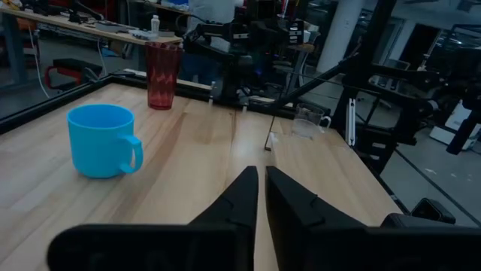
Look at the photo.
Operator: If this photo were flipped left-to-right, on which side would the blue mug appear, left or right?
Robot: right
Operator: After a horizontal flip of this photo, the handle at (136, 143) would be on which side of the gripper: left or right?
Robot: right
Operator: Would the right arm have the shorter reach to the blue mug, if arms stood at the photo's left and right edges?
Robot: no
